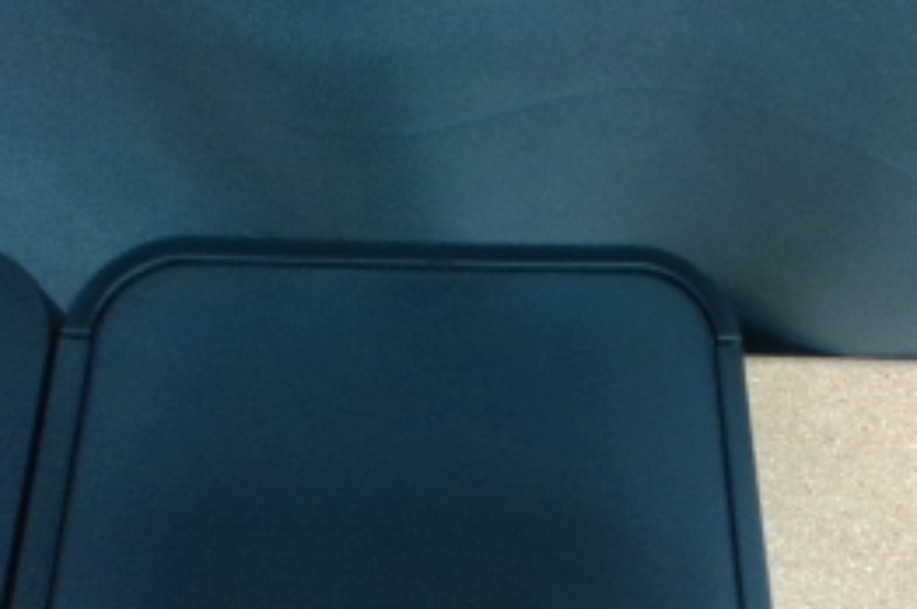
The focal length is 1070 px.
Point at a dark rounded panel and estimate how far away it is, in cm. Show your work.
Position in the image: (407, 481)
Edge pixels: (36, 465), (754, 465)
Apparent size = 754 − 36 = 718 px
Real size ≈ 12.0 cm
Distance from the camera = focal length × real size ÷ apparent size = 1070 × 12.0 ÷ 718 = 17.9 cm
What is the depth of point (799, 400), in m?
0.524
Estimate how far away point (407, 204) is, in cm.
39.9
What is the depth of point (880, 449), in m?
0.518
